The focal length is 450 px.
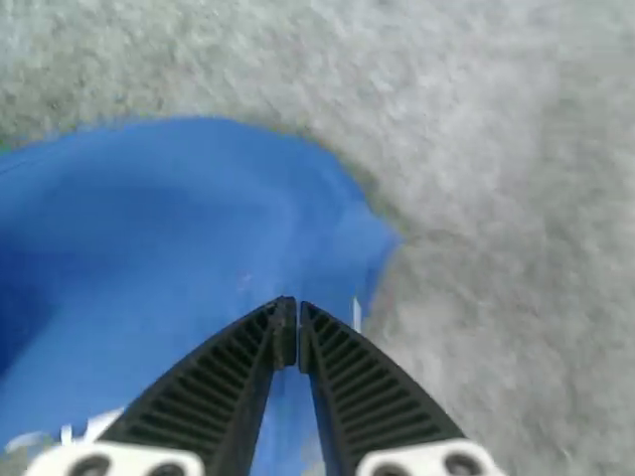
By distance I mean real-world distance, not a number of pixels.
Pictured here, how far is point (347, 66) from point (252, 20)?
3.8 cm

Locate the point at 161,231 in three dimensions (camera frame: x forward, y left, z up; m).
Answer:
(0.162, 0.055, 0.002)

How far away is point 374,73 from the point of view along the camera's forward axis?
0.172 metres

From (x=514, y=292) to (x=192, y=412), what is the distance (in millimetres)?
150

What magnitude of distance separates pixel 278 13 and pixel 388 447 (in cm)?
14.9

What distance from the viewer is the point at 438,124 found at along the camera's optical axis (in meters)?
0.177

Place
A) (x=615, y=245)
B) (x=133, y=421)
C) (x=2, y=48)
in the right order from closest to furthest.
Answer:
(x=133, y=421)
(x=2, y=48)
(x=615, y=245)

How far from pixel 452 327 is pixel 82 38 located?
0.590 feet

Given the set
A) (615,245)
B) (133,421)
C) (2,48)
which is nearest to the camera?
(133,421)

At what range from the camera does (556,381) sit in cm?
19.9

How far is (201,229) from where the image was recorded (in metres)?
0.164

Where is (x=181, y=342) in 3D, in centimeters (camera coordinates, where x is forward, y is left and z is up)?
(16.9, 5.0, -3.9)

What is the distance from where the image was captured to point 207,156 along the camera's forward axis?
158 mm

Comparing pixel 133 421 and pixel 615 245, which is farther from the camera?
pixel 615 245

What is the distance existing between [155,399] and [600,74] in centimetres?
19.5

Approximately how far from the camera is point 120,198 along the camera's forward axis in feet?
0.518

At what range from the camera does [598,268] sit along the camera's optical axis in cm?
19.2

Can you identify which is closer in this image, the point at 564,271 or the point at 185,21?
the point at 185,21

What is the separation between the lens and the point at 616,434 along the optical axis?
0.206 meters

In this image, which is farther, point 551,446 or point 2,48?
point 551,446

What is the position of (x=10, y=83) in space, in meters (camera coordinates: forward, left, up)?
(0.163, 0.109, 0.055)

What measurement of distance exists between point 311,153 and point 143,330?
89mm

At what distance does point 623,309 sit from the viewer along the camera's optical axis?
19.6 centimetres
